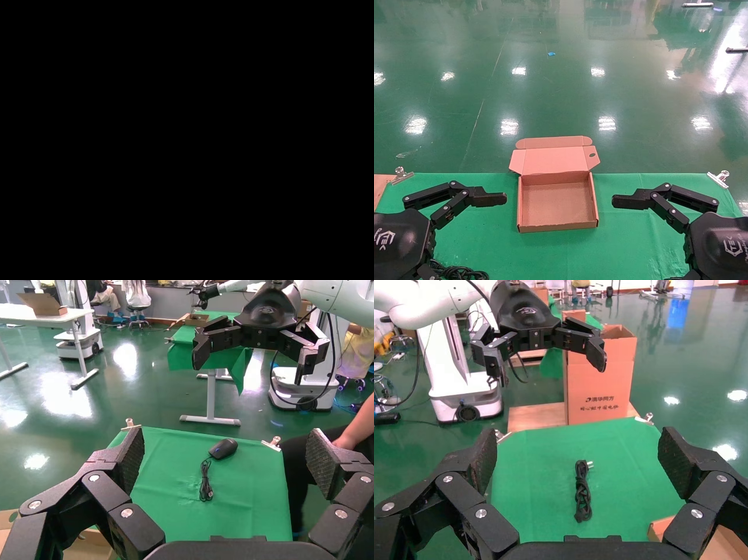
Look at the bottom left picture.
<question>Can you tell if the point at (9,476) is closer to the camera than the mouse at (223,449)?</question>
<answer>no</answer>
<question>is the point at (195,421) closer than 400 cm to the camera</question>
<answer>yes</answer>
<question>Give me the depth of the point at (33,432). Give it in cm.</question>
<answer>213 cm</answer>
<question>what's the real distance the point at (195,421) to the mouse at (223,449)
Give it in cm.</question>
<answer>139 cm</answer>
